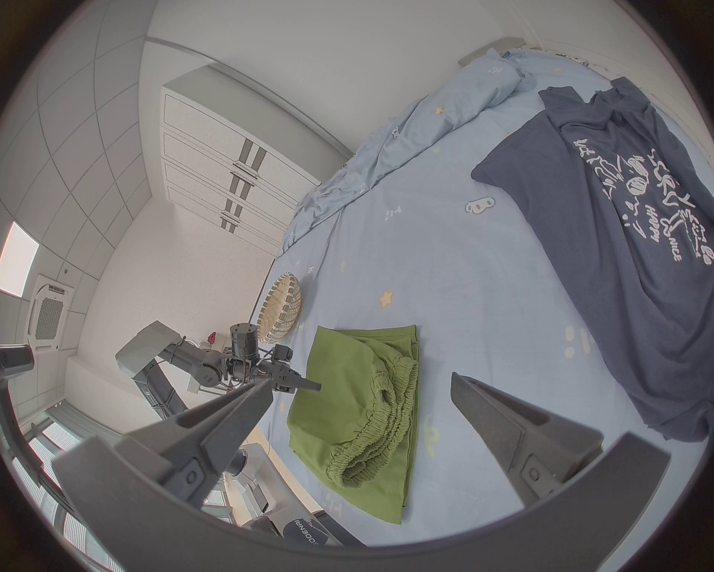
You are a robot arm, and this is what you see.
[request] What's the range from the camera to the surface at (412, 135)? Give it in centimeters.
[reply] Somewhere near 49.5cm.
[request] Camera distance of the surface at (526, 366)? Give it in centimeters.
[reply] Approximately 15.1cm.
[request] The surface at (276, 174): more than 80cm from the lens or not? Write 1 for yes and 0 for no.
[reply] 1
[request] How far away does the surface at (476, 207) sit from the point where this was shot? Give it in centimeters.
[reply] Estimated at 28.3cm.
